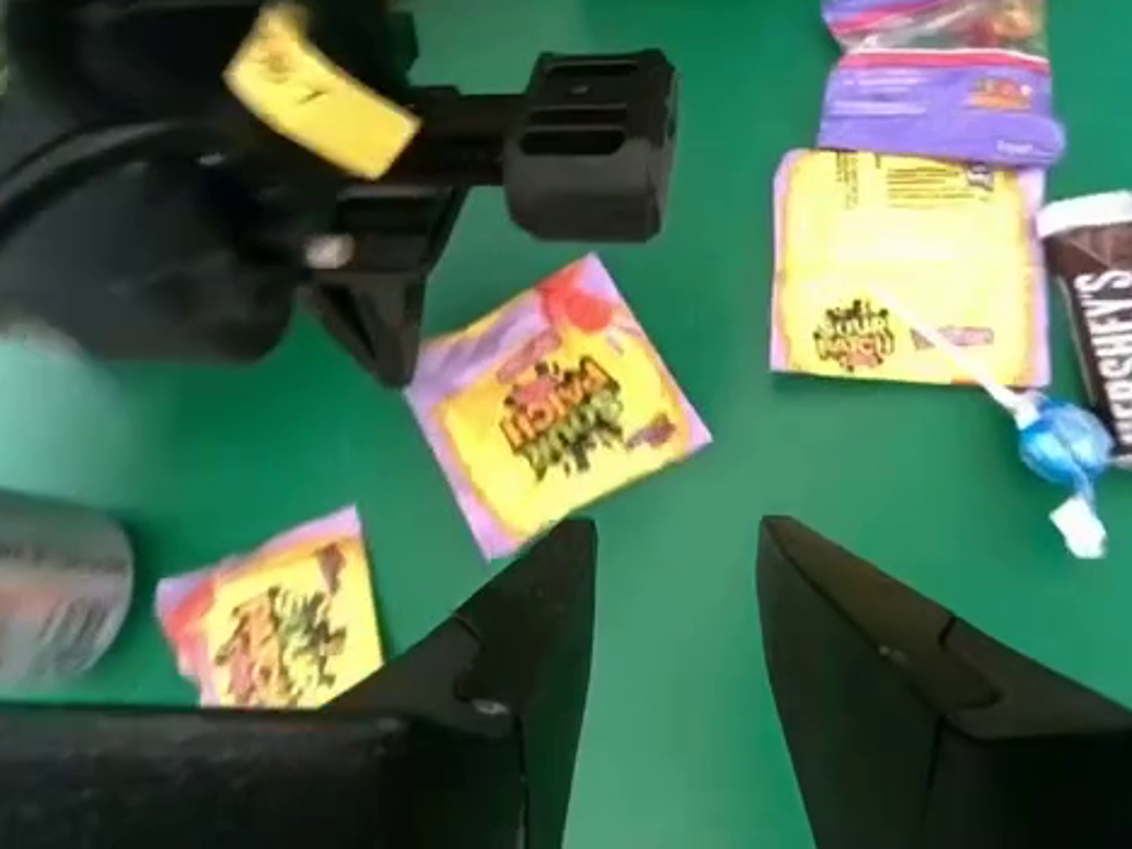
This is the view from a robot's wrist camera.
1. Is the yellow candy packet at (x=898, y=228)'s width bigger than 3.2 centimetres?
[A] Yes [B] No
[A]
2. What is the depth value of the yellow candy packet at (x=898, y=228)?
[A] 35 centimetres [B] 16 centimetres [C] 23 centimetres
[C]
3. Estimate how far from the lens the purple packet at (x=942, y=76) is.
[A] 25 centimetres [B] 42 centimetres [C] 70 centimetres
[A]
